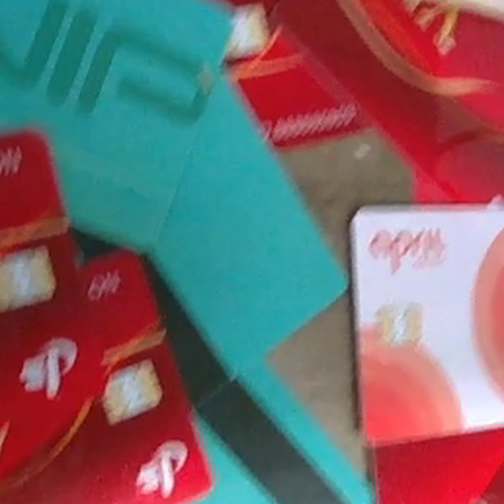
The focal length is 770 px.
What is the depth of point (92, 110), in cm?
15.1
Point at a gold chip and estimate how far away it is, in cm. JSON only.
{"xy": [133, 393], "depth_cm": 15.5}
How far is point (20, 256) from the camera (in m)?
0.145
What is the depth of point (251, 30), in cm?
16.5
